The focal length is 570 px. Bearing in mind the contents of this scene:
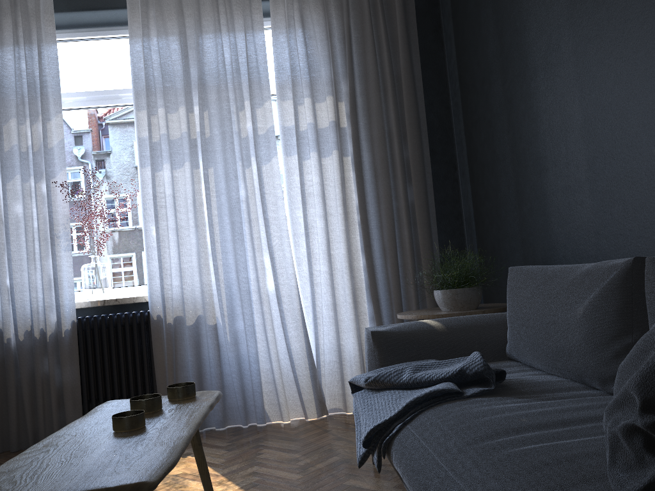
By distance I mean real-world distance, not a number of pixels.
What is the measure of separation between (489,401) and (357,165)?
217cm

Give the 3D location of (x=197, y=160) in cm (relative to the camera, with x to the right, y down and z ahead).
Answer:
(-80, -57, 347)

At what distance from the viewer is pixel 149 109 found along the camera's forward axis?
3.47 m

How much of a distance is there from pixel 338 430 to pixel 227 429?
2.34ft

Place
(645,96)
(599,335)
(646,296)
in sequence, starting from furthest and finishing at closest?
(645,96) → (599,335) → (646,296)

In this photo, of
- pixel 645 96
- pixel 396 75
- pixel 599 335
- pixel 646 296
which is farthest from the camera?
pixel 396 75

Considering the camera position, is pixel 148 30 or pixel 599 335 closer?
pixel 599 335

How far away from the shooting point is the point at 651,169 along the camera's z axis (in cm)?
187

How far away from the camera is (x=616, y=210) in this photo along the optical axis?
2.08m

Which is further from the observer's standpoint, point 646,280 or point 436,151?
point 436,151

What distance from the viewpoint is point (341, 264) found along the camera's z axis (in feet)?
11.6

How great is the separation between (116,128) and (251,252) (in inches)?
53.6

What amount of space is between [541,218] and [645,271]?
1278 mm

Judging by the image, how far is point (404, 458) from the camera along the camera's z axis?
4.95 feet

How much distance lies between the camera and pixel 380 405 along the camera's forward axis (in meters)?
1.91

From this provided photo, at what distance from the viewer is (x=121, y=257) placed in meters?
3.83

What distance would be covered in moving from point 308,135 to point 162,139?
2.97ft

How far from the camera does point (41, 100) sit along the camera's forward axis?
343 cm

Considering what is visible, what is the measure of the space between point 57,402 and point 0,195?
4.20 ft

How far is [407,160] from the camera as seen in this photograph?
11.9 feet

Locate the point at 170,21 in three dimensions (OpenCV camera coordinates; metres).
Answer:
(-0.99, -1.47, 3.56)

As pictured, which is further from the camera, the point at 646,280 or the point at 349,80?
the point at 349,80

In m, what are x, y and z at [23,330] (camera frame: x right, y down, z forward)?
(-1.80, 0.45, 3.36)
